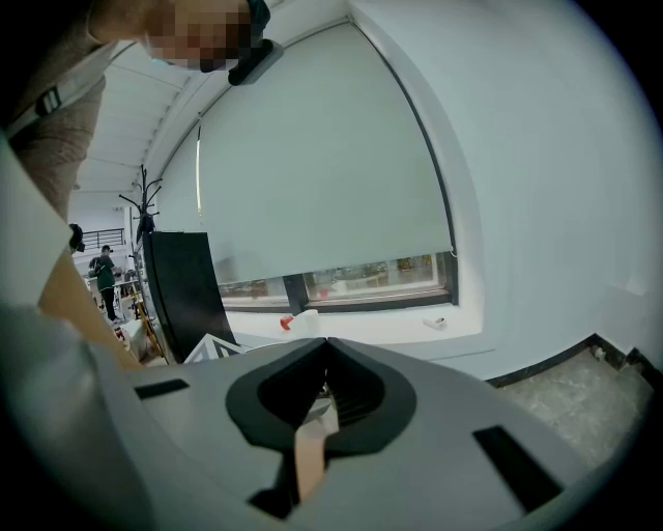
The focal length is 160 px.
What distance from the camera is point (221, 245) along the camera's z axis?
41.84 inches

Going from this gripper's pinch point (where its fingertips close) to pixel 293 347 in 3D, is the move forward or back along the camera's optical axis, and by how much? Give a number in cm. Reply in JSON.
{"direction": "back", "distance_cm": 1.7}

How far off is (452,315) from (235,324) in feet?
4.305

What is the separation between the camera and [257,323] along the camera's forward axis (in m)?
0.967

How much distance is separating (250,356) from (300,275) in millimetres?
970

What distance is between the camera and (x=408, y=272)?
0.928m

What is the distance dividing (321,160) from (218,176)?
90.1cm

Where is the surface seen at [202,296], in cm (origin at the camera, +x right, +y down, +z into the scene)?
(-74.0, 18.6, 74.6)

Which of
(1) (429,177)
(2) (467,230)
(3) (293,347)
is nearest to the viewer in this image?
(3) (293,347)

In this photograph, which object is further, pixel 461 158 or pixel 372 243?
pixel 372 243

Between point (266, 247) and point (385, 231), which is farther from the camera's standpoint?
point (266, 247)

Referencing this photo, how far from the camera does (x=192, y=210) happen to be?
46.39 inches

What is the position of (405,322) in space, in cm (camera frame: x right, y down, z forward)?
(34.0, 26.6, 65.4)

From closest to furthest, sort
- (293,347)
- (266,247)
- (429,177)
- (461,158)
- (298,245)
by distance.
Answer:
(293,347) < (461,158) < (429,177) < (298,245) < (266,247)

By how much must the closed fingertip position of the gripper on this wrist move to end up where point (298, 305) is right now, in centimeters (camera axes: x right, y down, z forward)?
(-19.7, 21.0, 85.5)

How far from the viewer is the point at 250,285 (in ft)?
4.697

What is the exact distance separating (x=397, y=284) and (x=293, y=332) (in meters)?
0.686

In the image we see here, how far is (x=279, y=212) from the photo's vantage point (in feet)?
2.734

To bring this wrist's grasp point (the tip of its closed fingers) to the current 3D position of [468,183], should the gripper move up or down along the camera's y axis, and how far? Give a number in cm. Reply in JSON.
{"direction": "up", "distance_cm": 31.5}

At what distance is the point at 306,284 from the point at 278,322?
30.7 centimetres

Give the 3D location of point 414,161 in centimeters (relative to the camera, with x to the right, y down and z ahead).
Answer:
(36.7, -45.0, 56.9)

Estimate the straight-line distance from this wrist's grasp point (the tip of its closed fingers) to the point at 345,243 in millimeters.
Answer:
650

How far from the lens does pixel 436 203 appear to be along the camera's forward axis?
573mm

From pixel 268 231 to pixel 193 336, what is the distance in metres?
0.734

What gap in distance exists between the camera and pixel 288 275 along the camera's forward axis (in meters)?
0.883

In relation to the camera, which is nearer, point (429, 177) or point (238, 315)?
point (429, 177)

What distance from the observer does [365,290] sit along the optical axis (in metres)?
1.016
